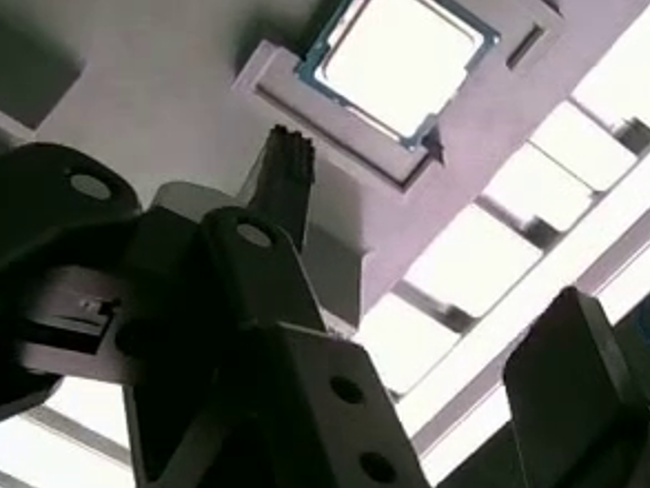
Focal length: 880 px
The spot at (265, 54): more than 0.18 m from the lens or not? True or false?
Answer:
True
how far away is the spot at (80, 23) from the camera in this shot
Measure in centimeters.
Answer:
It's roughly 23.5 cm from the lens.
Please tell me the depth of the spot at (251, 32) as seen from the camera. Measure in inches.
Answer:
It's about 9.2 in away.
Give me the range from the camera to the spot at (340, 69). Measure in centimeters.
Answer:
Approximately 22.3 cm.
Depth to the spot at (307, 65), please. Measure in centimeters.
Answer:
It's roughly 22.5 cm from the lens.
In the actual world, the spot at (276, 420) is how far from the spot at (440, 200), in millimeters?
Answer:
~177 mm
